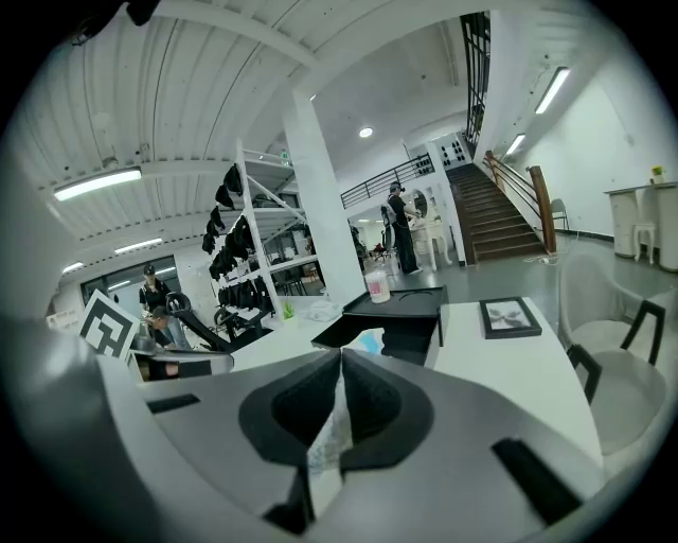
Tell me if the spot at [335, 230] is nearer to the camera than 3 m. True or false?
true
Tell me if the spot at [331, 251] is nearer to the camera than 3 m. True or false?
true
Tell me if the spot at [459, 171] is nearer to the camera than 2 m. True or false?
false
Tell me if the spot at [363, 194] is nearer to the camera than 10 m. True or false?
true
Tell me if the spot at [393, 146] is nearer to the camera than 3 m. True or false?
false
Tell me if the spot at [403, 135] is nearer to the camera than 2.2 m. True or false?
false
